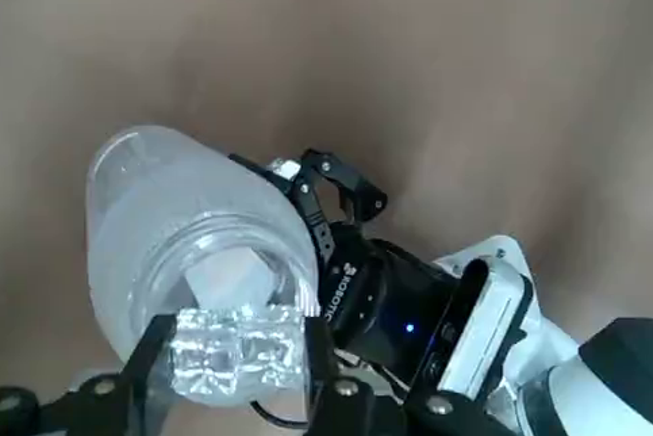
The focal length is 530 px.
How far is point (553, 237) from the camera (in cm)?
55.4
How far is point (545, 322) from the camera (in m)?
0.36
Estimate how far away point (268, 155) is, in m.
0.42
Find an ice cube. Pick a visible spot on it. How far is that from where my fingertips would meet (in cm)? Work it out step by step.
Where the fingertips would meet: at (242, 343), depth ≈ 15.6 cm
Ice cube: at (239, 344), depth ≈ 14.5 cm
Forward = object depth − fingertip depth = 14.5 − 15.6 = -1.1 cm
Right of the fingertips ≈ 0.0 cm
Down from the fingertips ≈ -0.3 cm
Distance = √(forward² + right² + down²) = √((-1.1)² + 0.0² + (-0.3)²) = 1.1 cm
